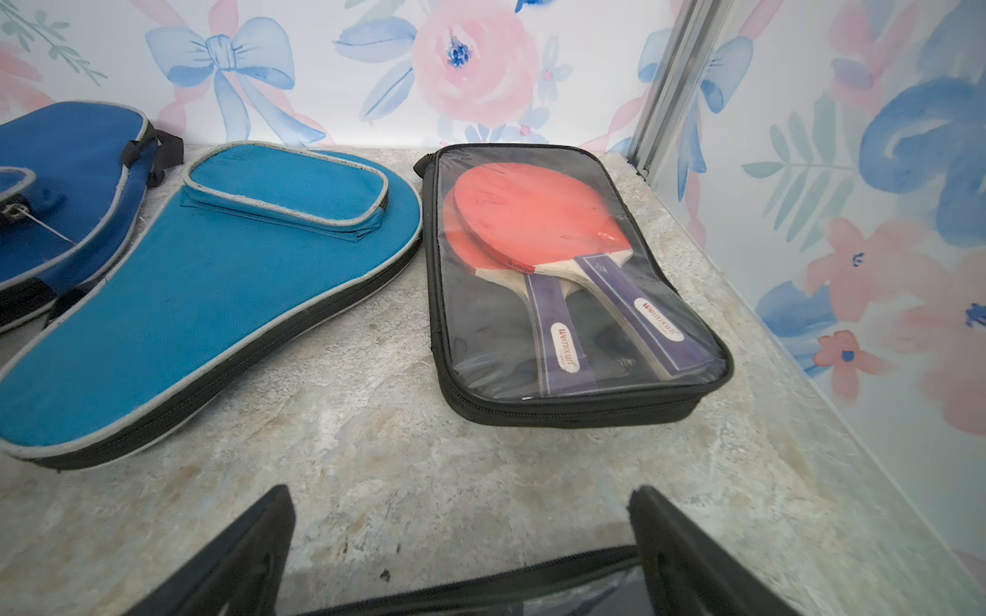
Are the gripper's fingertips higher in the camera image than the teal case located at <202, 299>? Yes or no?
No.
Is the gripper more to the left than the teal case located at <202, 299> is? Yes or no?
No.
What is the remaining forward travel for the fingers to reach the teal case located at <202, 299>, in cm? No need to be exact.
About 13 cm.
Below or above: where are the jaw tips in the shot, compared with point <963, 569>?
Above.
